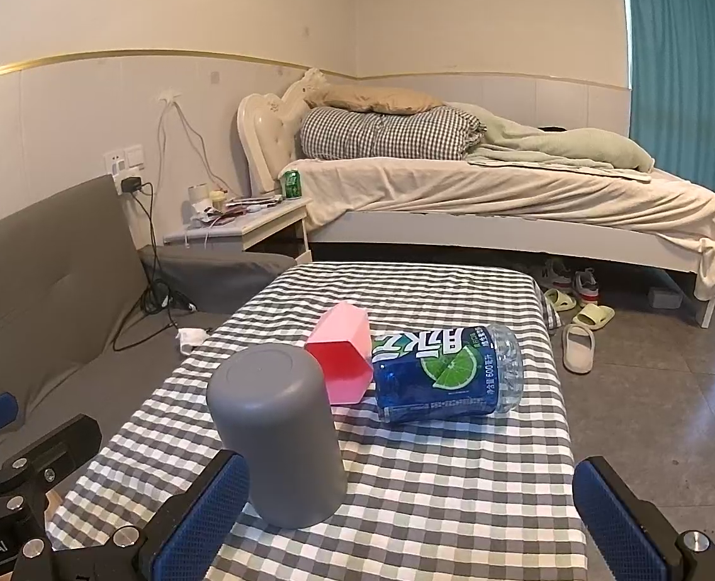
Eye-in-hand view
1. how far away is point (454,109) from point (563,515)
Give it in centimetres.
approx 190.7 cm
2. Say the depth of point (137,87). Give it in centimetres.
Depth: 109.9 cm.
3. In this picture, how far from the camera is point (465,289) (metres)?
Roughly 0.523 m from the viewpoint.
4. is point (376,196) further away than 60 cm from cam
Yes.
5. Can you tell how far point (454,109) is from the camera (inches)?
About 68.6 in from the camera.
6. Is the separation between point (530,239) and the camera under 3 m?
Yes.
